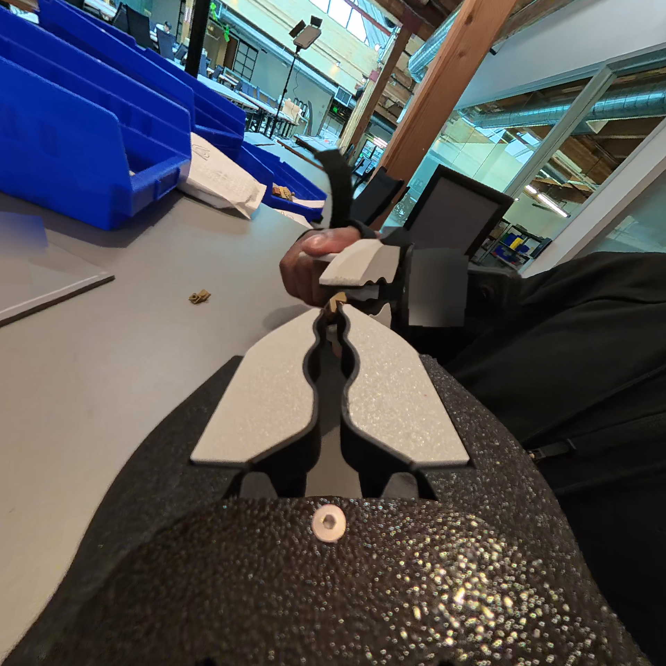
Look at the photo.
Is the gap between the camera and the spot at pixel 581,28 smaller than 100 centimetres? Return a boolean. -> False
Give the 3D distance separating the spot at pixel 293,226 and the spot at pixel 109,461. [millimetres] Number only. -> 513
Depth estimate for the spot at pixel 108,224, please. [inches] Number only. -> 10.4
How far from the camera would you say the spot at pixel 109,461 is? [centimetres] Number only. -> 13.8
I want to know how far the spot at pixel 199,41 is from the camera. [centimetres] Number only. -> 111.6
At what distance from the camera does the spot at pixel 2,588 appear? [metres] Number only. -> 0.097
